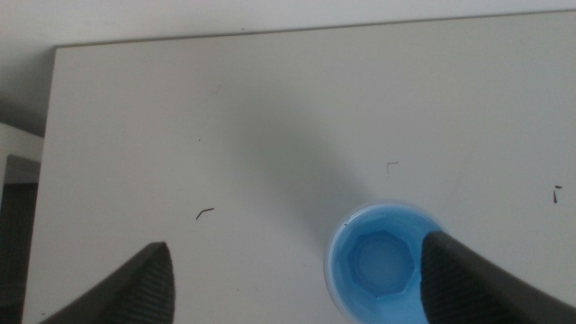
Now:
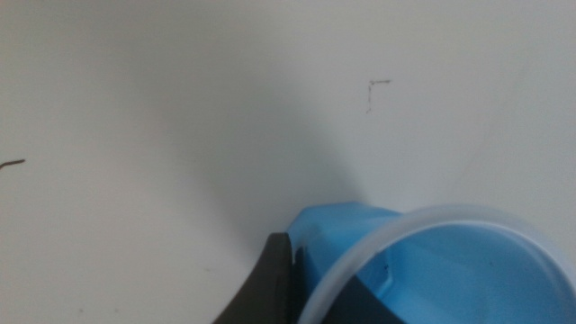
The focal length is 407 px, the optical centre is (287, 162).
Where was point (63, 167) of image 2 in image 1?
[231, 212]
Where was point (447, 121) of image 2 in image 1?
[431, 182]
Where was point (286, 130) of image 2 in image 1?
[344, 189]
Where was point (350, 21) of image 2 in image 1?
[374, 133]
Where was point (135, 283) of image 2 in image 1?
[267, 272]
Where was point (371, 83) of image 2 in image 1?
[387, 164]
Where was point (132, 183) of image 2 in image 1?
[265, 219]
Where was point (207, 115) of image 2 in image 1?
[302, 183]
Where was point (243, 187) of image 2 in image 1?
[322, 220]
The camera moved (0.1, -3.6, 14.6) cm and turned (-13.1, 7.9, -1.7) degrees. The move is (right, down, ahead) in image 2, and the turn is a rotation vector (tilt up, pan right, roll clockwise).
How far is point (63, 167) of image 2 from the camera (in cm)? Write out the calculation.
In image 1: (231, 212)
Lens distortion: small
Without the rotation = (231, 212) rotated by (13.1, -7.9, 1.7) degrees = (172, 116)
Parallax in x = 172 − 63 = 109 px
Pixels from centre = 172 − 287 = -115 px
Depth = (focal length × move right − pixels from centre × move ahead) / parallax = (407 × 0.1 − (-115) × 14.6) / 109 = (40.7 − (-1679)) / 109 = 1719.7 / 109 = 15.8 cm
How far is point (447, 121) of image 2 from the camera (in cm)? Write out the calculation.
In image 1: (431, 182)
Lens distortion: small
Without the rotation = (431, 182) rotated by (13.1, -7.9, 1.7) degrees = (372, 92)
Parallax in x = 372 − 447 = -75 px
Pixels from centre = 372 − 287 = 85 px
Depth = (focal length × move right − pixels from centre × move ahead) / parallax = (407 × 0.1 − 85 × 14.6) / (-75) = (40.7 − 1241) / (-75) = -1200.3 / (-75) = 16.0 cm
